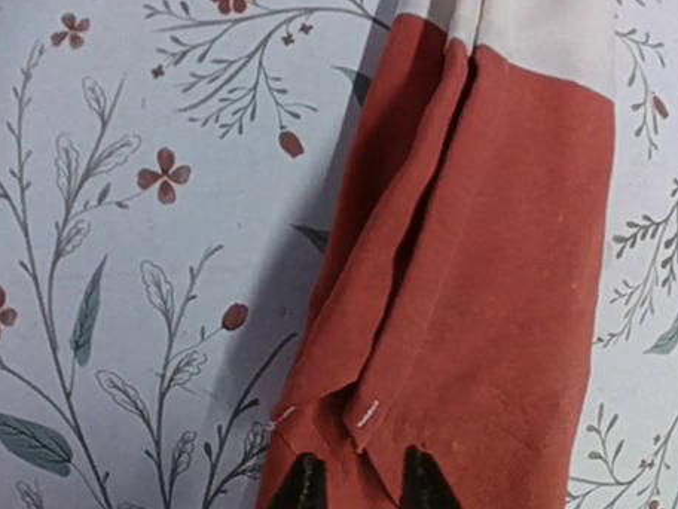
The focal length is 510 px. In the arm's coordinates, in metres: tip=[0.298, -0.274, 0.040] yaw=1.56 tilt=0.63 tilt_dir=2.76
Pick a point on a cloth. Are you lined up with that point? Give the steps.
Cloth: pixel (448, 343)
Where the gripper would land if lowered vertically: (338, 437)
Error right in the image ≈ 0.028 m
Error up in the image ≈ 0.023 m
Image right, in the arm's axes = (cos(yaw), sin(yaw)) = (cos(1.56), sin(1.56)) = (0.011, 1.000)
Image up, in the arm's axes = (-sin(yaw), cos(yaw)) = (-1.000, 0.011)
Move = error right * image right + error up * image up = 0.028 * (0.011, 1.000) + 0.023 * (-1.000, 0.011) = (-0.023, 0.028) m
Goal = tip + move = (0.298, -0.274) + (-0.023, 0.028) = (0.275, -0.246) m
Distance to move = sqrt((-0.023)^2 + 0.028^2) = 0.036 m
Lined up (within 0.02 m)? 0.036 >= 0.02, so no
